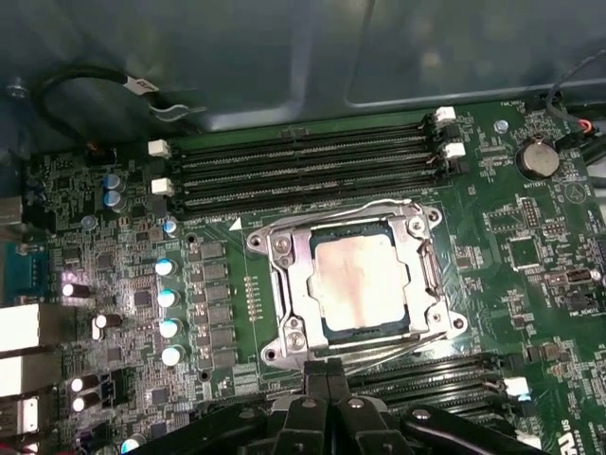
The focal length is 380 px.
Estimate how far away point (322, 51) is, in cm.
15.8
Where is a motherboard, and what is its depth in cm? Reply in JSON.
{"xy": [215, 261], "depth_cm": 18.6}
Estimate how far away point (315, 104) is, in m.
0.195
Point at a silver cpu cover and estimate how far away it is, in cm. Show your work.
Position in the image: (354, 272)
Edges: (274, 298), (439, 267)
Apparent size = sqrt((439 - 274)^2 + (298 - 267)^2) = 168 px
True size: about 8.3 cm
Depth = focal length * true size / apparent size = 380 * 8.3 / 168 = 18.8 cm
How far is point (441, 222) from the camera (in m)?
0.199
